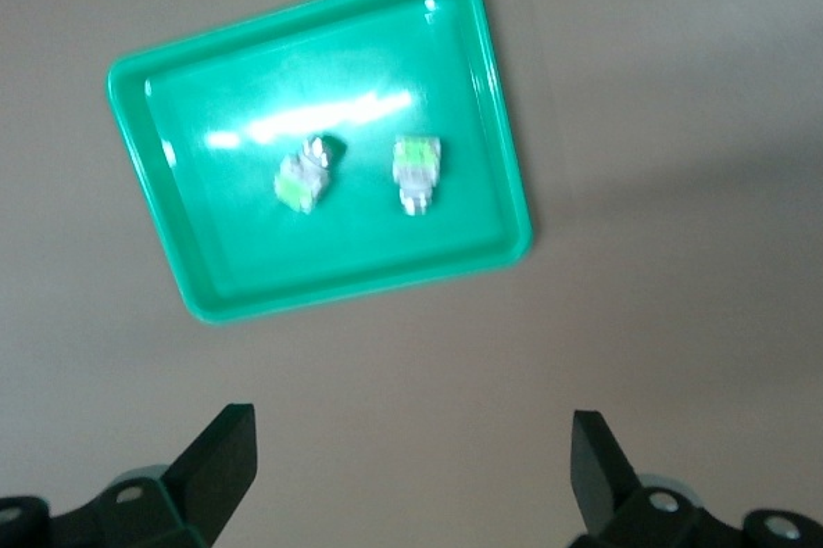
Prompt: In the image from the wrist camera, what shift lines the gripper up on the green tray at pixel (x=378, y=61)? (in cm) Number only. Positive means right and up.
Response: -5.1, 18.7

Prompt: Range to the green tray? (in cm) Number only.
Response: 46.2

